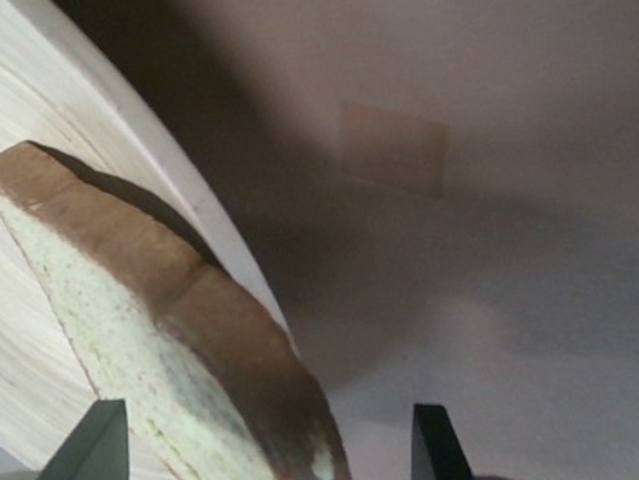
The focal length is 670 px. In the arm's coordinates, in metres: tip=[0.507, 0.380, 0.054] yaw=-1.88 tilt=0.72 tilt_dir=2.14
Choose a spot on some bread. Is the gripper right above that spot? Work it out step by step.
Bread: at (168, 338)
Going straight down, the gripper lands at: (273, 433)
Offset right in the image ≈ -0.026 m
Offset up in the image ≈ 0.024 m
Image right, in the arm's axes = (cos(yaw), sin(yaw)) = (cos(-1.88), sin(-1.88)) = (-0.304, -0.953)
Image up, in the arm's axes = (-sin(yaw), cos(yaw)) = (0.953, -0.304)
Move = offset right × image right + offset up × image up = -0.026 × (-0.304, -0.953) + 0.024 × (0.953, -0.304) = (0.031, 0.017) m
New position = tip + move = (0.507, 0.380) + (0.031, 0.017) = (0.538, 0.397) m
Length of the move = √(0.031² + 0.017²) = 0.035 m
Lined up (within 0.02 m)? 0.035 ≥ 0.02, so no
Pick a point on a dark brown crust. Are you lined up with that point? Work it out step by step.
Dark brown crust: at (203, 309)
Going straight down, the gripper lands at: (273, 433)
Offset right in the image ≈ -0.020 m
Offset up in the image ≈ 0.032 m
Image right, in the arm's axes = (cos(yaw), sin(yaw)) = (cos(-1.88), sin(-1.88)) = (-0.304, -0.953)
Image up, in the arm's axes = (-sin(yaw), cos(yaw)) = (0.953, -0.304)
Move = offset right × image right + offset up × image up = -0.020 × (-0.304, -0.953) + 0.032 × (0.953, -0.304) = (0.037, 0.009) m
New position = tip + move = (0.507, 0.380) + (0.037, 0.009) = (0.544, 0.389) m
Length of the move = √(0.037² + 0.009²) = 0.038 m
Lined up (within 0.02 m)? 0.038 ≥ 0.02, so no
